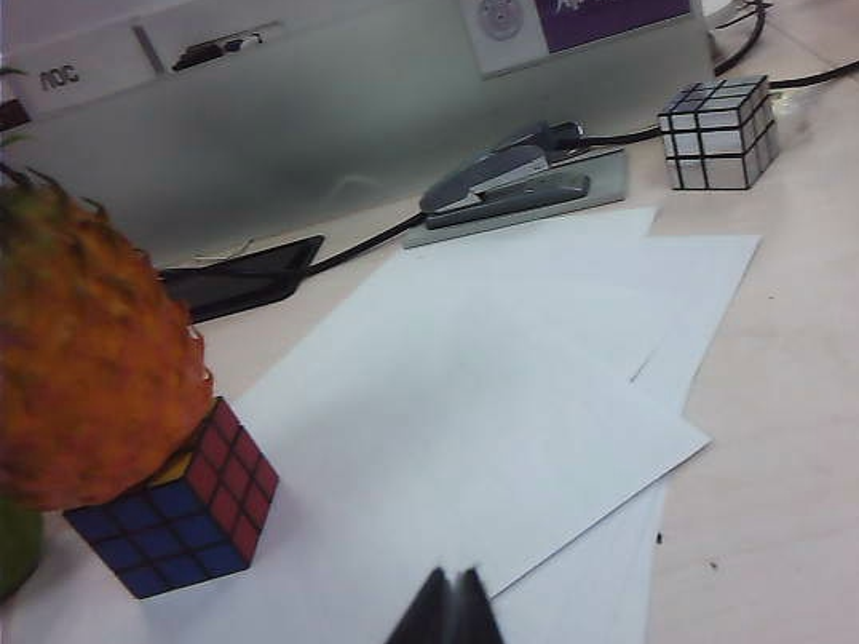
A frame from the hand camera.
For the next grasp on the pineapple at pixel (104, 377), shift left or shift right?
left

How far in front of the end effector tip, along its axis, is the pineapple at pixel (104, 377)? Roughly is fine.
approx. 15 centimeters

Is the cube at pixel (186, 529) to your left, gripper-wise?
yes

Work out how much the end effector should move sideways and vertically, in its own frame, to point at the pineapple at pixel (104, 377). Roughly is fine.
15 centimeters to the left and 9 centimeters down

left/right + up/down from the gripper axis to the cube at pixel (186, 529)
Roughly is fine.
14 centimeters to the left and 17 centimeters down

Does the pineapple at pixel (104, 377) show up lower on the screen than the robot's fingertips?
no

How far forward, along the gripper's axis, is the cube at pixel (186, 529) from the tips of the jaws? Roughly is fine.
approx. 15 centimeters

